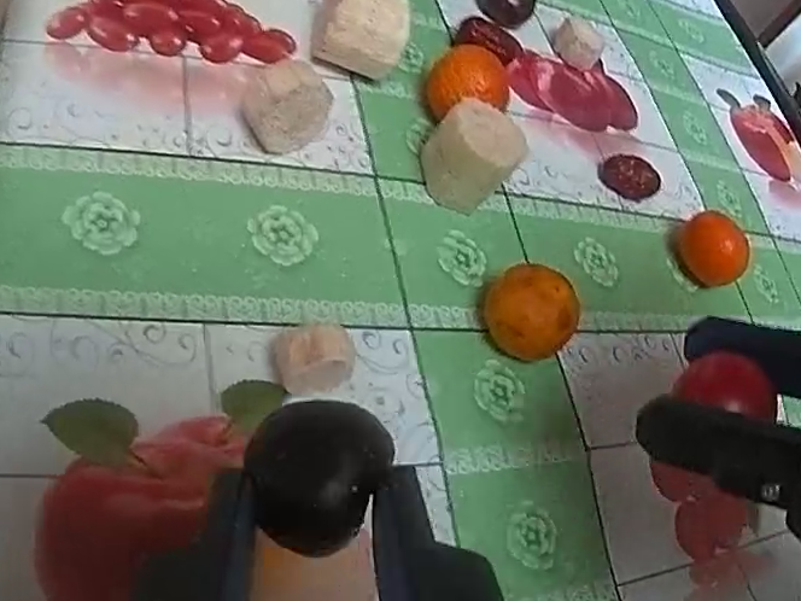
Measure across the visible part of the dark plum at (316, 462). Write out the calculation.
Actual size: about 2.6 cm
Edge pixels: (273, 541), (349, 404)
Apparent size = sqrt((349 - 273)^2 + (541 - 404)^2) = 157 px
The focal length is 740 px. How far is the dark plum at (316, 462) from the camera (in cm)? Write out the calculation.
Depth = focal length * actual size / apparent size = 740 * 2.6 / 157 = 12.3 cm
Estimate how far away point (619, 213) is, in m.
0.308
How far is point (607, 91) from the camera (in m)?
0.355
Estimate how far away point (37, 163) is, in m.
0.217
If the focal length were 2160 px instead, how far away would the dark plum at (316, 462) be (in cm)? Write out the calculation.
Depth = focal length * actual size / apparent size = 2160 * 2.6 / 157 = 35.8 cm
